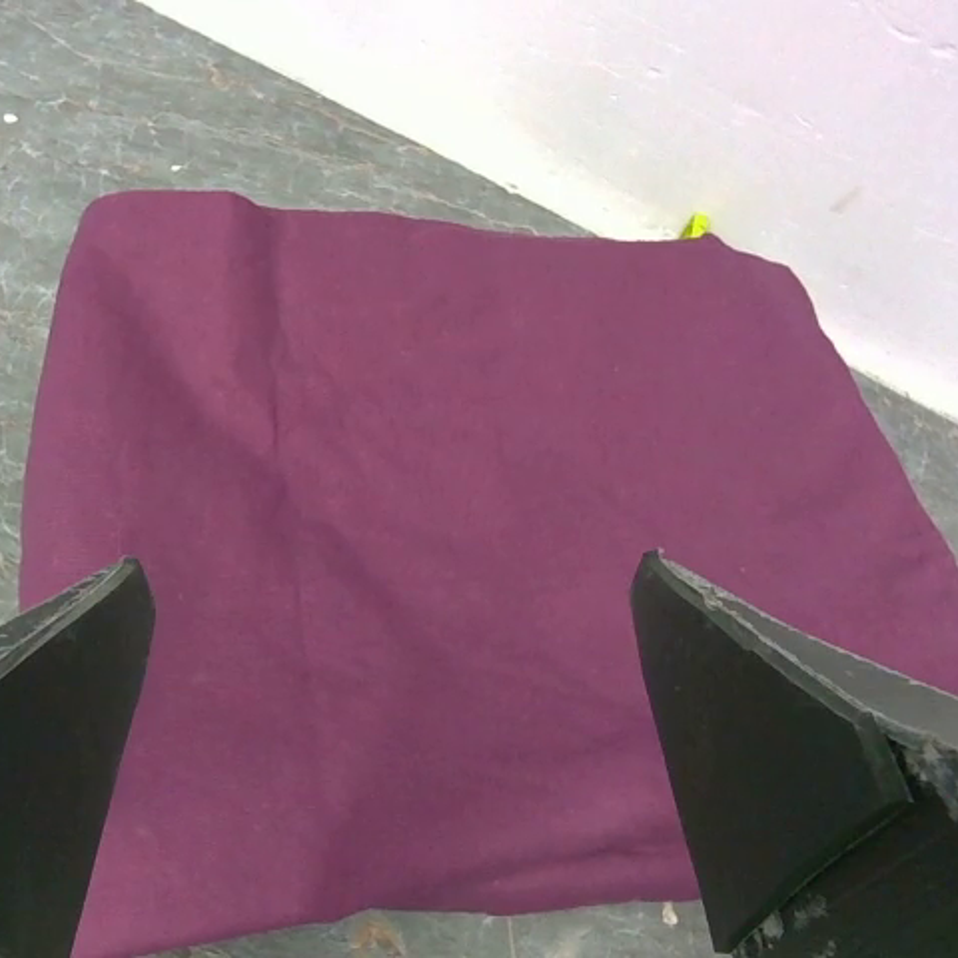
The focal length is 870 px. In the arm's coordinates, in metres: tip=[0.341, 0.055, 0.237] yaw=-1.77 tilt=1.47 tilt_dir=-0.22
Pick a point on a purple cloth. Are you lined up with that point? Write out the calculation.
Purple cloth: at (388, 418)
Going straight down, the gripper lands at: (279, 783)
Gap right in the image ≈ 0.037 m
Gap up in the image ≈ 0.160 m
Image right, in the arm's axes = (cos(yaw), sin(yaw)) = (cos(-1.77), sin(-1.77)) = (-0.198, -0.980)
Image up, in the arm's axes = (-sin(yaw), cos(yaw)) = (0.980, -0.198)
Move = gap right × image right + gap up × image up = 0.037 × (-0.198, -0.980) + 0.160 × (0.980, -0.198) = (0.149, -0.068) m
New position = tip + move = (0.341, 0.055) + (0.149, -0.068) = (0.490, -0.013) m
Distance to move = √(0.149² + (-0.068)²) = 0.164 m
Lined up (within 0.02 m)? 0.164 ≥ 0.02, so no
